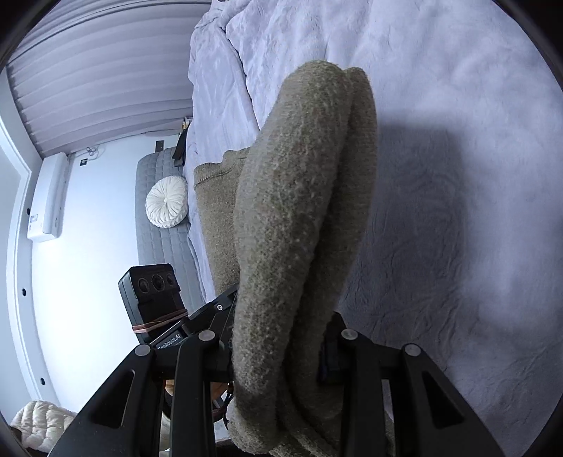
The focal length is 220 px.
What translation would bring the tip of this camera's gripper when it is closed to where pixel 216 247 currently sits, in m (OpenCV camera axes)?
(-0.068, -0.028, 0.096)

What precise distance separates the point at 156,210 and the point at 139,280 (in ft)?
3.826

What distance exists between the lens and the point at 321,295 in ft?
0.236

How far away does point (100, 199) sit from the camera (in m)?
1.297

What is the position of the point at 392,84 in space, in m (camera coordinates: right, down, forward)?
(0.086, -0.117, 0.116)

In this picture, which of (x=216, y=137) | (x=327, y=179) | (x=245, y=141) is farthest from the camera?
(x=216, y=137)

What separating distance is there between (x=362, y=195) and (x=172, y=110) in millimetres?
2092

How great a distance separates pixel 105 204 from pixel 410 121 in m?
1.911

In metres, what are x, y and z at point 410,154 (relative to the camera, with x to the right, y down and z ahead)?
(0.093, -0.061, 0.125)

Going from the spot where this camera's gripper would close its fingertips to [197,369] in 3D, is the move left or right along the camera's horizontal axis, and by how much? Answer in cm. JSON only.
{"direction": "left", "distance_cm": 2.8}

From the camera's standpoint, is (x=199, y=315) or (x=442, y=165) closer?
(x=442, y=165)

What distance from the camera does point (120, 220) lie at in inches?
52.61

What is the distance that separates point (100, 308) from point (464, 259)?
6.116 ft

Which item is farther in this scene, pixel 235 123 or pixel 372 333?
pixel 235 123

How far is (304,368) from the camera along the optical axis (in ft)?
0.234

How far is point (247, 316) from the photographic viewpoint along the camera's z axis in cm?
6.6

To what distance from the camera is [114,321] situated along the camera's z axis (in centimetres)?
117.6

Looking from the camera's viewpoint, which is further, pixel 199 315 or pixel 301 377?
pixel 199 315

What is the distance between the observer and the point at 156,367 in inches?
2.49

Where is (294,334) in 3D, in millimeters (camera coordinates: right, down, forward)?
(5, 34, 73)

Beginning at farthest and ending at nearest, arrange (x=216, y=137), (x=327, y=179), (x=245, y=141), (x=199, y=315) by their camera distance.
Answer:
(x=216, y=137) > (x=245, y=141) > (x=199, y=315) > (x=327, y=179)

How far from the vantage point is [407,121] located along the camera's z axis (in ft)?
0.387

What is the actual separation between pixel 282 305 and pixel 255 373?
0.087ft

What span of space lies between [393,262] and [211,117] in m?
0.741

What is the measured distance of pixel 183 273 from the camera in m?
1.146

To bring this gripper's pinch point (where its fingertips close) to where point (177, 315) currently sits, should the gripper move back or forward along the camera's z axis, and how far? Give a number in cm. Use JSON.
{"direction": "forward", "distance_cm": 7.4}

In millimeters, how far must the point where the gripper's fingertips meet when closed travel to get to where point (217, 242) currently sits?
121
